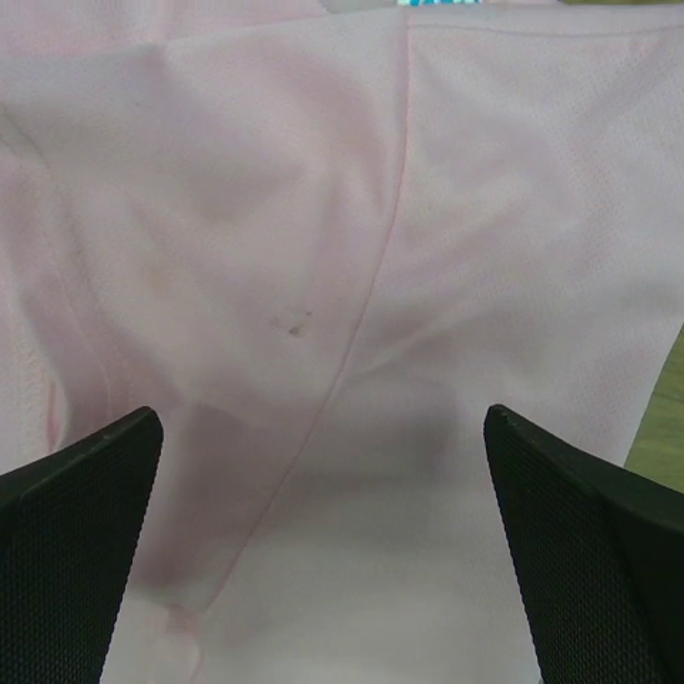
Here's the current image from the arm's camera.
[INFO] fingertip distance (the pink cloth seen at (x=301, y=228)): 6 cm
